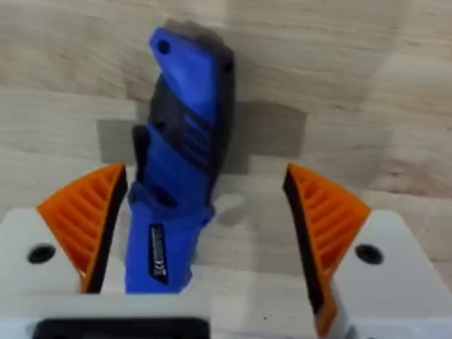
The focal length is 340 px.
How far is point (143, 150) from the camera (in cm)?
22.3
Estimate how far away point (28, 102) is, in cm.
23.4
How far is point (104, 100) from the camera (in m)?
0.229
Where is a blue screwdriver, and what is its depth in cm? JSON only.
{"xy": [177, 161], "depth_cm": 20.7}
